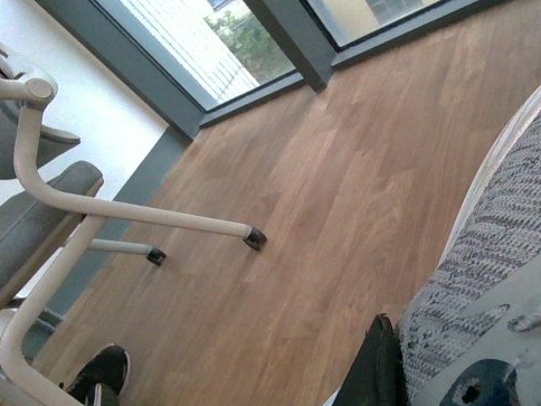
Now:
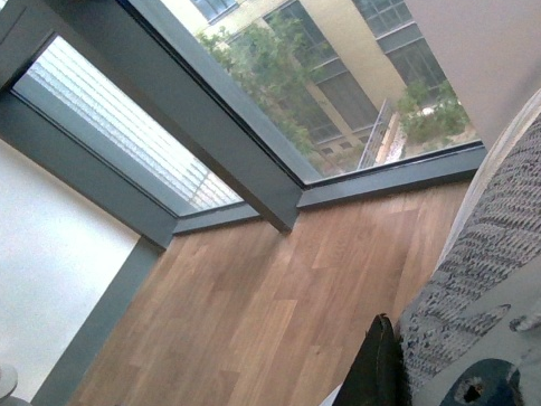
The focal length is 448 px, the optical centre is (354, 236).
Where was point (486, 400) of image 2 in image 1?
on the gripper
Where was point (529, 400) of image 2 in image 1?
on the gripper
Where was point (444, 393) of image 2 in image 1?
on the gripper
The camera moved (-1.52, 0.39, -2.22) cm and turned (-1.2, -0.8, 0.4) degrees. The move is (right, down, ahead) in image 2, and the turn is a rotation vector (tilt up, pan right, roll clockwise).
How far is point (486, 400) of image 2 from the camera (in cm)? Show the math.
In image 1: it moves with the camera, so can't triangulate
Depth: about 6.5 cm
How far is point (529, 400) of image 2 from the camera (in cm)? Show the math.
In image 1: it moves with the camera, so can't triangulate
Depth: about 6.4 cm
